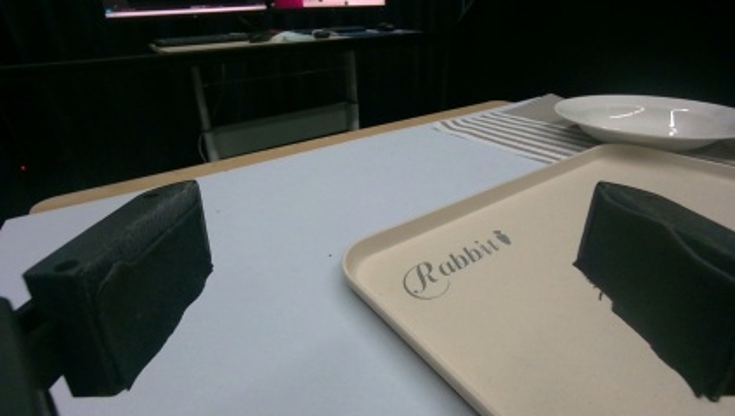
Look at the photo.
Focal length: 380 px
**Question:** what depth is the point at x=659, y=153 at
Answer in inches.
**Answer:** roughly 15.6 in

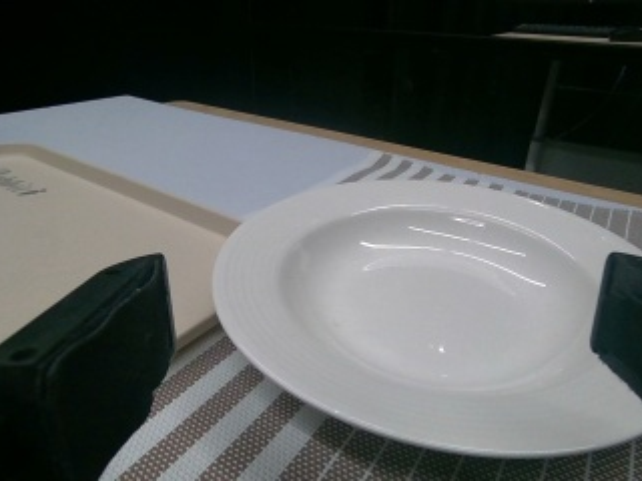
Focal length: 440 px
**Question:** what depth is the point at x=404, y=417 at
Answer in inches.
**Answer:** roughly 5.3 in

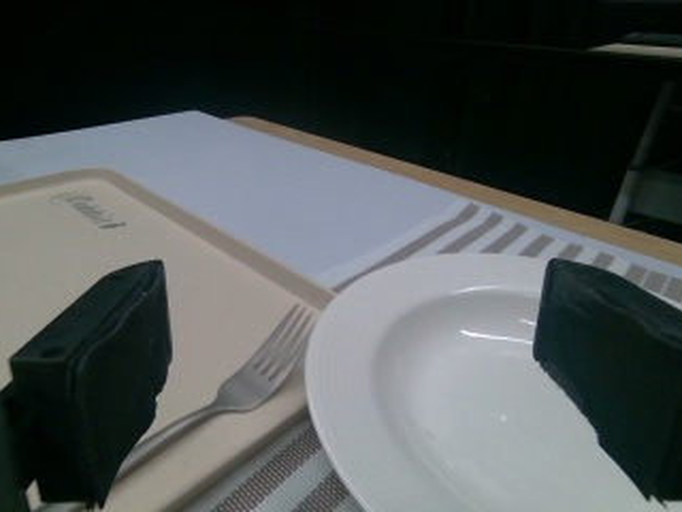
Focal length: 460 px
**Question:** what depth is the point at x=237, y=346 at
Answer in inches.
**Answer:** roughly 9.9 in

